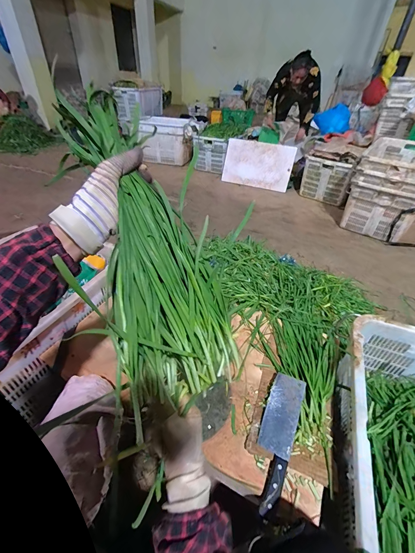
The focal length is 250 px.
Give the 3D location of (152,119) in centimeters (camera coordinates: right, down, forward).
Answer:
(-53.9, -153.7, 246.0)

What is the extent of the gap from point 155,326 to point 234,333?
0.453 m

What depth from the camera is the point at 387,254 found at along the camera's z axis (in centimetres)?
147.3

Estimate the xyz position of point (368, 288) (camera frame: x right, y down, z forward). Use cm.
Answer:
(79.9, 5.8, 124.3)

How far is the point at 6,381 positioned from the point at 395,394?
987mm

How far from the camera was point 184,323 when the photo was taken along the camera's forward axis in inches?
13.35

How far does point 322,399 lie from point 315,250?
1085 mm

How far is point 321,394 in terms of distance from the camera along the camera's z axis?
1.893 ft

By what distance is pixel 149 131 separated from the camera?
2422mm

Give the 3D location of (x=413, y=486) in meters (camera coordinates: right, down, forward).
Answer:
(0.371, 0.379, 0.453)

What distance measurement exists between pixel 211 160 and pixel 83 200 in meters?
2.210

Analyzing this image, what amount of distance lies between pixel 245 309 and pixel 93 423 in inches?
19.35

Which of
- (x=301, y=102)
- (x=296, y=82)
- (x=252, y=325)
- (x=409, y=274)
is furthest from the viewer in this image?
(x=301, y=102)

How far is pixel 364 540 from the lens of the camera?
36.2 cm

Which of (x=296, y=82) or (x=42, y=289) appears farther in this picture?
(x=296, y=82)

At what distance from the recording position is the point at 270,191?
212.9 cm

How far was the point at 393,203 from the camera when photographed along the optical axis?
1.460 m

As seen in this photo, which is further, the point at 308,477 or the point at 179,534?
the point at 308,477

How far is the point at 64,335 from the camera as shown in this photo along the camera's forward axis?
70.9 cm

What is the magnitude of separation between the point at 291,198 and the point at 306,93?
91.6cm

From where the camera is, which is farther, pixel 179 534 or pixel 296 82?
pixel 296 82

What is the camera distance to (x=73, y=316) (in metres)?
0.730

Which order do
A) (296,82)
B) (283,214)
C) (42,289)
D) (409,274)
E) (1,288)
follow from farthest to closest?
(296,82), (283,214), (409,274), (42,289), (1,288)
